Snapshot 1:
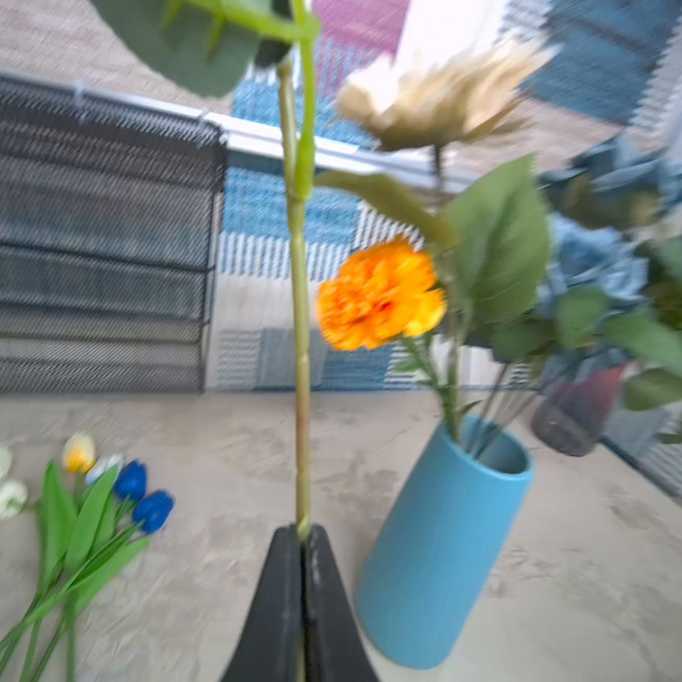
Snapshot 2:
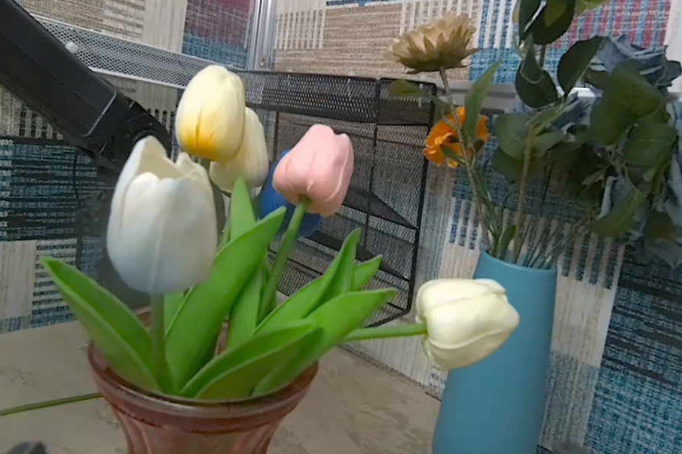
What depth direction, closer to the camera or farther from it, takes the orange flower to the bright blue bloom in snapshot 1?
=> farther
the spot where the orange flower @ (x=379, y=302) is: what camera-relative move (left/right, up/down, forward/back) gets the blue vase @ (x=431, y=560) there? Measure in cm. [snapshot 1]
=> left 6.1, up 18.7, back 8.6
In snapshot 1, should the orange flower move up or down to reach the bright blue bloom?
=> down
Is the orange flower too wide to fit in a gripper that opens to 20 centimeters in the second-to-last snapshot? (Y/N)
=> N
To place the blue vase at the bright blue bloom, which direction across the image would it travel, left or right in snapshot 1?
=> left
